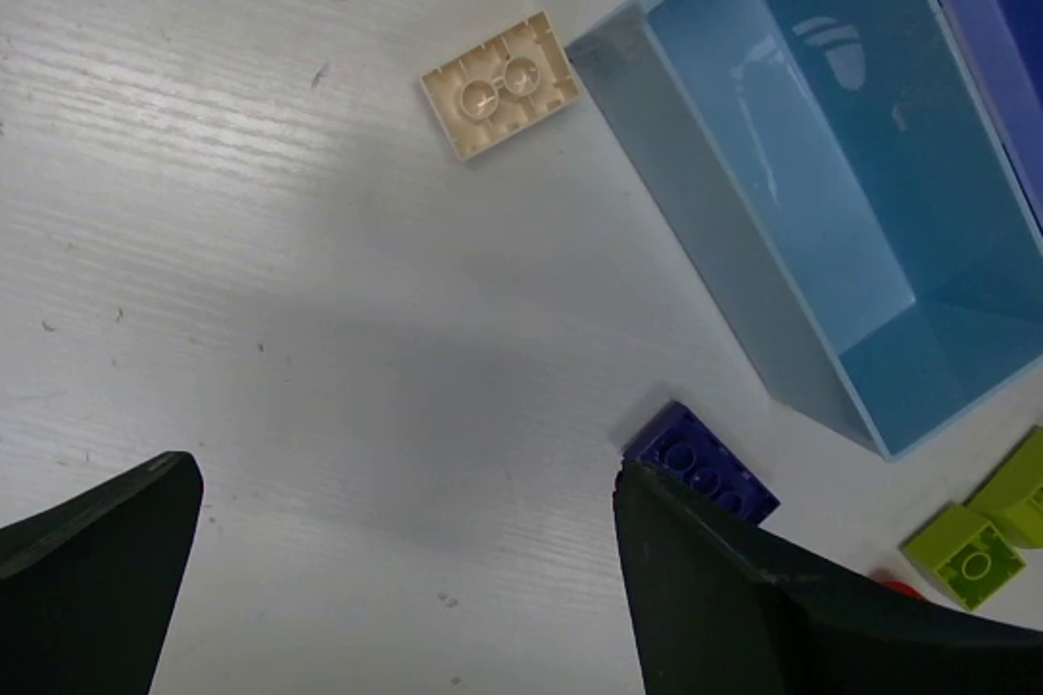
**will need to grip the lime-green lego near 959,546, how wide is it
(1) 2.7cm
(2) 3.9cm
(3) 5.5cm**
2

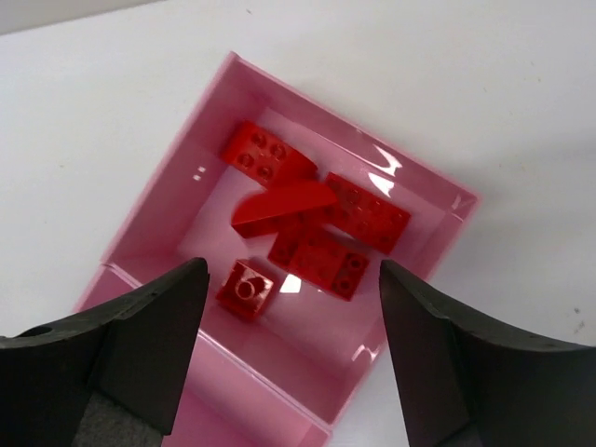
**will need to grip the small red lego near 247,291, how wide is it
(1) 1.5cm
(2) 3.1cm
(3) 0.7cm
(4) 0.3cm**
2

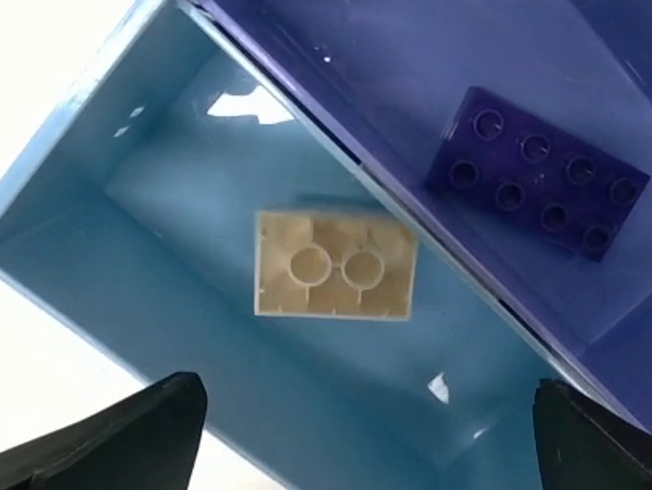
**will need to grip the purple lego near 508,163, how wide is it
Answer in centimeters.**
3.1cm

